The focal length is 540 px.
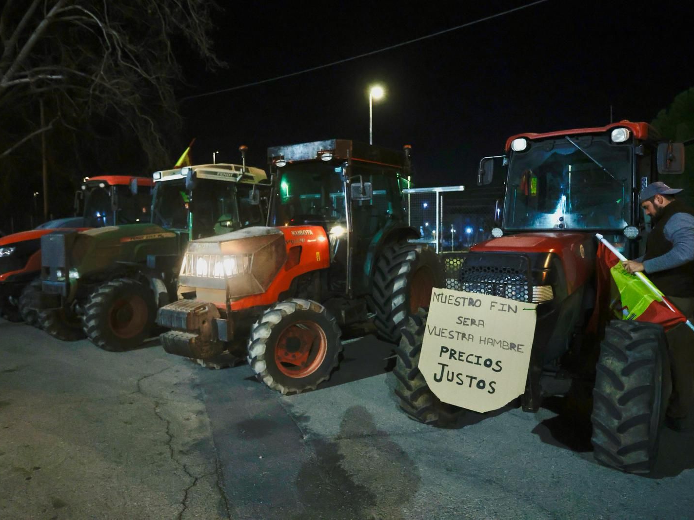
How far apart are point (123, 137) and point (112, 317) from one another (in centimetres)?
1941

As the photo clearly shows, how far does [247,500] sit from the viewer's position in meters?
3.54

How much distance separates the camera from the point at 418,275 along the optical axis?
7499mm

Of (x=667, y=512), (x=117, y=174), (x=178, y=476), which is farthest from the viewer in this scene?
(x=117, y=174)

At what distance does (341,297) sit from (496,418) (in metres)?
2.73

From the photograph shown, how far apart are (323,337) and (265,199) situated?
3127mm

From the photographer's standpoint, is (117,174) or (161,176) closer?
(161,176)

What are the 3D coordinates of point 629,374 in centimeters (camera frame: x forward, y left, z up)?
(347, -185, -75)

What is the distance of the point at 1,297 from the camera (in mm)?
10138

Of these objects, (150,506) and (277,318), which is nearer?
(150,506)

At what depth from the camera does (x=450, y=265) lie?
185 inches

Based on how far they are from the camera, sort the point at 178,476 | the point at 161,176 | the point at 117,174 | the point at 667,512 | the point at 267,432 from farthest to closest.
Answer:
the point at 117,174, the point at 161,176, the point at 267,432, the point at 178,476, the point at 667,512

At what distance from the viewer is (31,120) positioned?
75.9 feet

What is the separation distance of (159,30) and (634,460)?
1850 cm

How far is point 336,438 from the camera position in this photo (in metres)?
4.51

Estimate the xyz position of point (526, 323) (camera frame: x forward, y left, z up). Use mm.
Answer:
(3741, -1260, -445)

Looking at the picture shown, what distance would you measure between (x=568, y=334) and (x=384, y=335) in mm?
3091

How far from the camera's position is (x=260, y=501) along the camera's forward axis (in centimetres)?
352

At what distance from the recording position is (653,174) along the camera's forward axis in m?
5.44

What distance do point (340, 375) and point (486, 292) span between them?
2.86 m

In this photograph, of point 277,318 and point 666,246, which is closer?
point 666,246

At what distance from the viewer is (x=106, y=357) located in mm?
7538

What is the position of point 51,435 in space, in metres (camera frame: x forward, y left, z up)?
(4.70, 2.54, -1.52)
